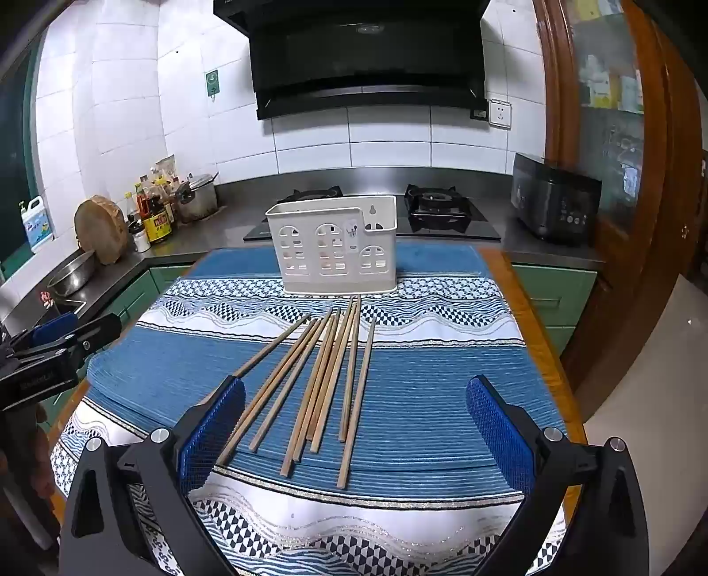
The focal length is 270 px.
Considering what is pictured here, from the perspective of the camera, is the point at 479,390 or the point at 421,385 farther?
the point at 421,385

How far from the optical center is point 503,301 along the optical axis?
38.9 cm

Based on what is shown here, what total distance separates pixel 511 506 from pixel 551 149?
1221 mm

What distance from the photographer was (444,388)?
0.922ft

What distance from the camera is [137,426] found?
242 mm

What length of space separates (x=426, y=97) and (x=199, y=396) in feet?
3.592

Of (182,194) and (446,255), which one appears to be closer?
(446,255)

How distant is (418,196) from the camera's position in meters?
0.804

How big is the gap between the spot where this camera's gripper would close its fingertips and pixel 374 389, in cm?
17.3

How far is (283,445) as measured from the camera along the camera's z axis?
23.9 cm

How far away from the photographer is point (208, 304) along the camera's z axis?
17.79 inches

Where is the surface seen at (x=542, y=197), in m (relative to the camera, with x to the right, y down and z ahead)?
(0.530, -0.292, 0.588)

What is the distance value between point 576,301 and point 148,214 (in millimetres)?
1579

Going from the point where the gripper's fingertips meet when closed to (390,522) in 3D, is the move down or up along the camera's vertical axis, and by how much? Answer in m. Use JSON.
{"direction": "down", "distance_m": 0.150}

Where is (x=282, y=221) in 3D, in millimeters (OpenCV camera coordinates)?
(-105, -119, 382)

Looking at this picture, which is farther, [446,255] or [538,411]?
[446,255]

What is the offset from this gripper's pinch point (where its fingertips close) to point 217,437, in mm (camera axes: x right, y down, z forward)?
(-49, 11, -50)

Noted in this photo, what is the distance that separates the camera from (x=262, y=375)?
31.6 centimetres

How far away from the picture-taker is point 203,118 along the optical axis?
94.0cm

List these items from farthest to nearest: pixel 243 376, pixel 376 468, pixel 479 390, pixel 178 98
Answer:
pixel 178 98 > pixel 243 376 > pixel 376 468 > pixel 479 390

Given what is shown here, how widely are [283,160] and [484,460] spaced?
48.12 inches

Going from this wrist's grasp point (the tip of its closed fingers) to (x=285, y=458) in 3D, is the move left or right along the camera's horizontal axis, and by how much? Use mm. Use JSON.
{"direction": "left", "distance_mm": 65}

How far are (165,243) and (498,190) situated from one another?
1388mm

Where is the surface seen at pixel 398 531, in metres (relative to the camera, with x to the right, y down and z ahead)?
(0.038, 0.192, 0.165)

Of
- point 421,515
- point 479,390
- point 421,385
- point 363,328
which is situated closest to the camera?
point 479,390

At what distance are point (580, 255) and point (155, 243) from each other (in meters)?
1.520

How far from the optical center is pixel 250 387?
0.989 feet
